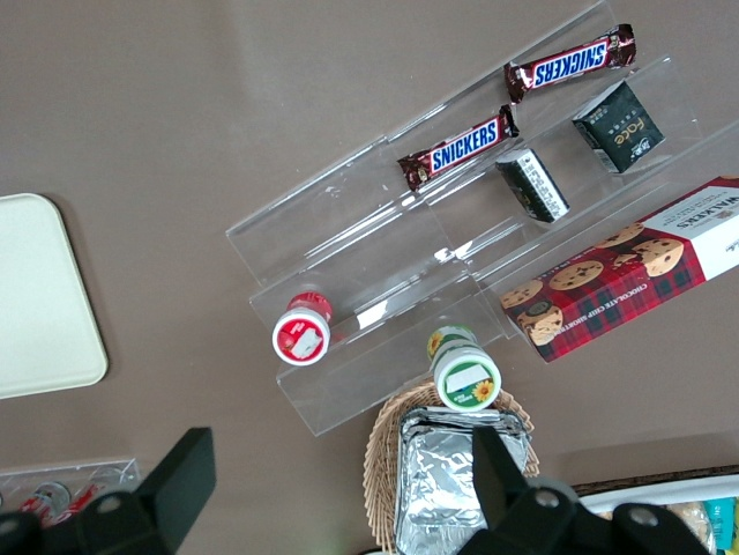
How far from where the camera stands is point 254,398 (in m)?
0.628

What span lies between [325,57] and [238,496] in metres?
0.604

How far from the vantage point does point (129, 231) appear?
0.569 meters

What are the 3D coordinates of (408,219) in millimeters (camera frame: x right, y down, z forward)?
(39, -68, 568)

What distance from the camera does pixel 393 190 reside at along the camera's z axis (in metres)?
0.561

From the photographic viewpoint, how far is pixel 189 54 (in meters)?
0.526

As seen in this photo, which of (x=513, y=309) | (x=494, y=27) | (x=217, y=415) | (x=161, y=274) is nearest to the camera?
(x=513, y=309)

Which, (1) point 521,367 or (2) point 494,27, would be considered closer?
(2) point 494,27

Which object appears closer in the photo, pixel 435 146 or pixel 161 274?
pixel 435 146

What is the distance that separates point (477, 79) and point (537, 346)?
32.0cm

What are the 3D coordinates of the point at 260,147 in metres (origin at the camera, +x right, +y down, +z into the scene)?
(-0.139, -0.152, 0.550)

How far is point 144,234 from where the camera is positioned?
569 millimetres

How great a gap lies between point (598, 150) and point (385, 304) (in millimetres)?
295

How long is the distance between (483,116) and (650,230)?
8.87 inches

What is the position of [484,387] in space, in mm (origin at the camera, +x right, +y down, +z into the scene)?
(83, 87, 352)

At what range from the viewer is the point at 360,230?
1.857 ft

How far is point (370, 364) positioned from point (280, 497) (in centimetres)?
30.3

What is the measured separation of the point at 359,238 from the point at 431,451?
0.275 meters

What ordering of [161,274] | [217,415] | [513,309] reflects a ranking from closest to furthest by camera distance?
[513,309] < [161,274] < [217,415]

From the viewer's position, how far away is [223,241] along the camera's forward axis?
0.573m

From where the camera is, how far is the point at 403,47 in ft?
1.735

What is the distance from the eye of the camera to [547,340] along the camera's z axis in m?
0.394

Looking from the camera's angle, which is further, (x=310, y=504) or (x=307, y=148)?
(x=310, y=504)
